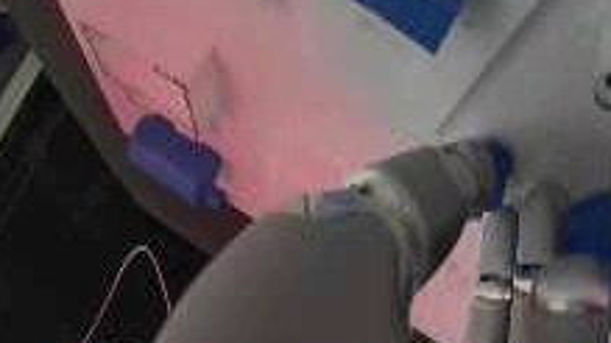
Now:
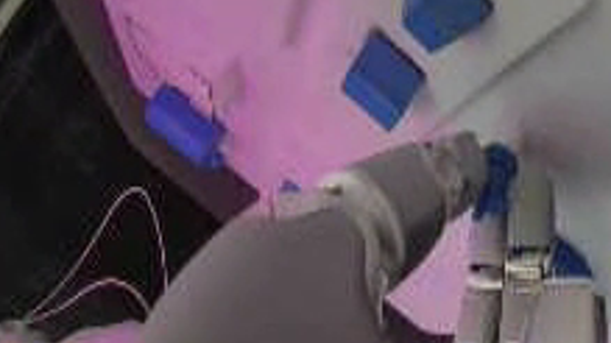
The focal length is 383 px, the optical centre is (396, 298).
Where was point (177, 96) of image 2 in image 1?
[160, 124]
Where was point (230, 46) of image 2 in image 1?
[202, 27]
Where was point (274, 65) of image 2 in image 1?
[258, 35]
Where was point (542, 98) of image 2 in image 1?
out of view
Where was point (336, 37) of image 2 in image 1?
out of view
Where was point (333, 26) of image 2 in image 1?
out of view
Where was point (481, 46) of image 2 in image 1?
out of view
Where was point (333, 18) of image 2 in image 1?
out of view
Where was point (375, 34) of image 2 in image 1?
out of view
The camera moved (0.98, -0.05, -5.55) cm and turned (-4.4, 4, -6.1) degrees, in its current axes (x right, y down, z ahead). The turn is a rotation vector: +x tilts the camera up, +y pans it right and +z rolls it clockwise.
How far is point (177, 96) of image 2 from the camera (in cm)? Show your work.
Same point in image 1: (160, 124)
Lens distortion: too large to triangulate
Depth by eye ≈ 24.6 cm
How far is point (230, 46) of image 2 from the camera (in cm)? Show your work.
Same point in image 1: (202, 27)
Lens distortion: too large to triangulate
Depth by eye ≈ 17.0 cm
